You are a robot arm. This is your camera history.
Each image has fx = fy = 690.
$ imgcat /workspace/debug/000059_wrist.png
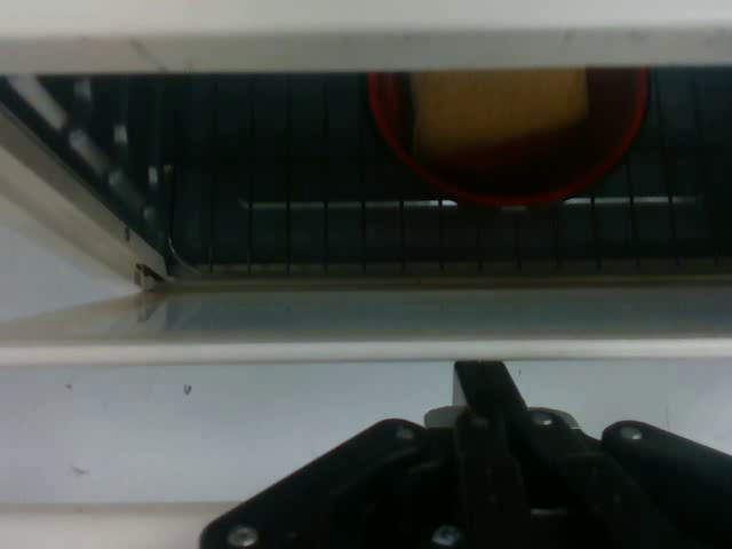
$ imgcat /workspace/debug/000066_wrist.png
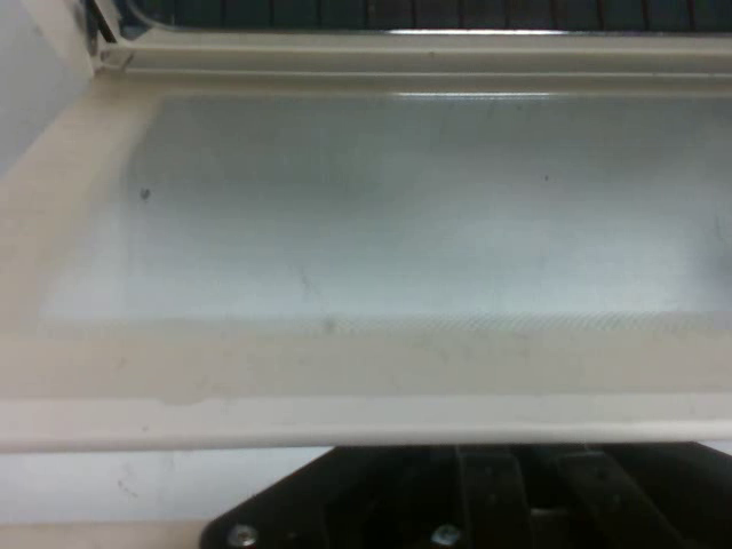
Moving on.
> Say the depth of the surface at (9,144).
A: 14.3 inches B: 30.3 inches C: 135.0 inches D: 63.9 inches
A: 14.3 inches
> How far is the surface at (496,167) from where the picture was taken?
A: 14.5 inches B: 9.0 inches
A: 14.5 inches
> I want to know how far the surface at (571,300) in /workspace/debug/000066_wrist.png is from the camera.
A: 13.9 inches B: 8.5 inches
A: 13.9 inches
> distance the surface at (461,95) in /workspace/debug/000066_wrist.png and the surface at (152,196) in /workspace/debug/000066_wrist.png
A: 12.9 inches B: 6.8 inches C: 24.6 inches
B: 6.8 inches
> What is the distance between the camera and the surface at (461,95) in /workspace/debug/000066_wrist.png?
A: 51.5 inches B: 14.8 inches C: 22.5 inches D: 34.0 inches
B: 14.8 inches
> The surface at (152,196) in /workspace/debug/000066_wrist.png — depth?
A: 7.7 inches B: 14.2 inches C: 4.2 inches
B: 14.2 inches
